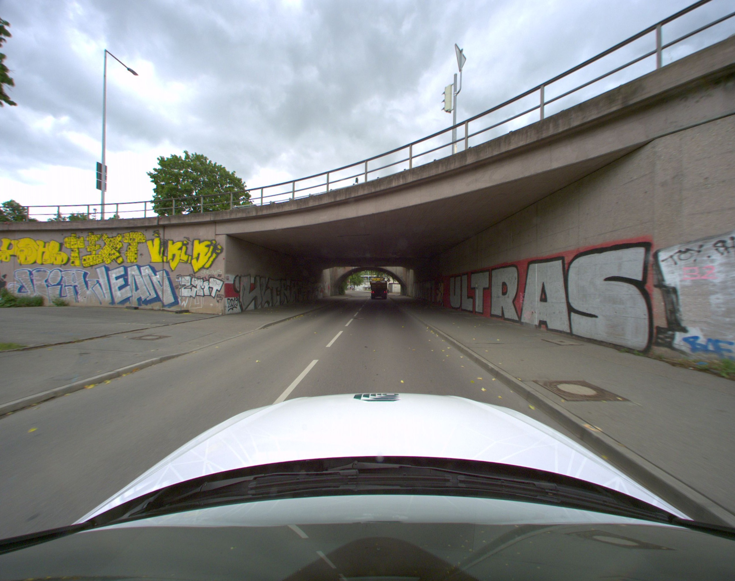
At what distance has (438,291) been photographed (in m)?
24.9

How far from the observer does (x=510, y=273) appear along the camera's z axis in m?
11.6

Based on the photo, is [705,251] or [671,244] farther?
[671,244]

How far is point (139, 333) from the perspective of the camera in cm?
906

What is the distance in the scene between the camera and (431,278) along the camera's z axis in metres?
28.6

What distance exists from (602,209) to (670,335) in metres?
3.28

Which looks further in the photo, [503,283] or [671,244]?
[503,283]

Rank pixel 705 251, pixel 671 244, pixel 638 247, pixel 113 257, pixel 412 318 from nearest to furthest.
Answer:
pixel 705 251, pixel 671 244, pixel 638 247, pixel 412 318, pixel 113 257

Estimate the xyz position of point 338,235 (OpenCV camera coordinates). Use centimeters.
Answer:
(-193, -300, 1563)

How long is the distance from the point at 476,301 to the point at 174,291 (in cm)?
1743

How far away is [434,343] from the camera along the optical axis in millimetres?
8025

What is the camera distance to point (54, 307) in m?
15.5

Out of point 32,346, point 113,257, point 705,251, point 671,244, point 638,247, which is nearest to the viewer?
point 705,251

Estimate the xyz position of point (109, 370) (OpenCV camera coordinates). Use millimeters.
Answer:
(-4934, 1517, 5150)

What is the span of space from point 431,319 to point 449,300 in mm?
8431

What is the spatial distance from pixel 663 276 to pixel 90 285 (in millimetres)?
25905

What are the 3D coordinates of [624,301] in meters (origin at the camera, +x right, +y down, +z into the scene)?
(5.74, 0.30, 6.26)

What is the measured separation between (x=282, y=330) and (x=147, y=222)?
12.0m

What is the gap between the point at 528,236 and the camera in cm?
1026

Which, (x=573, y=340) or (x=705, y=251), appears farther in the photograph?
(x=573, y=340)

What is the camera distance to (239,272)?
16.7m

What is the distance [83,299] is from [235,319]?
38.0ft

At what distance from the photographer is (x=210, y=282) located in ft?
50.5
